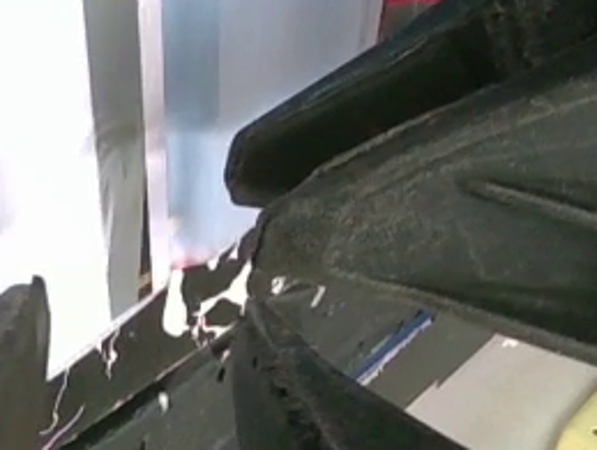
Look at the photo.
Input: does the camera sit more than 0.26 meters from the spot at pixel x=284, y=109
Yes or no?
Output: no
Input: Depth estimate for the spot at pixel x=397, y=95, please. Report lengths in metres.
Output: 0.173 meters
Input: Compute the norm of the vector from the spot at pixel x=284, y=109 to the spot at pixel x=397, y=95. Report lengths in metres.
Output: 0.021 meters
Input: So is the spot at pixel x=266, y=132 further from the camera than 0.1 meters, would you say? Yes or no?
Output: yes
